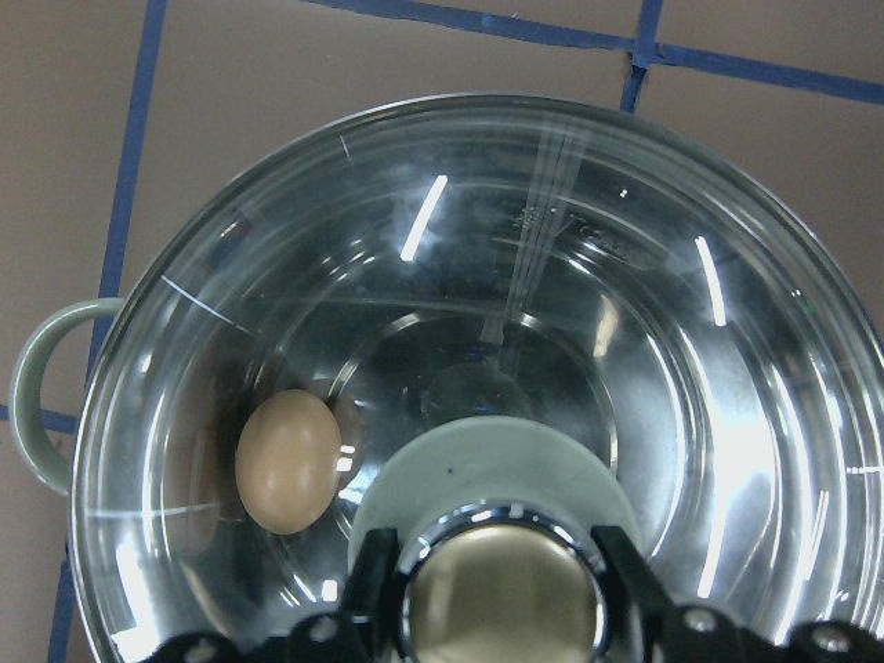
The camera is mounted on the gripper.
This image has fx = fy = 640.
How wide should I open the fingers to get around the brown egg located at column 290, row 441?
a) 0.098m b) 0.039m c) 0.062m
b
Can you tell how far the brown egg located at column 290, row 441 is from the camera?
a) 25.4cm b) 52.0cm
a
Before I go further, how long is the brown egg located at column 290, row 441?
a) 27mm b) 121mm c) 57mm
c
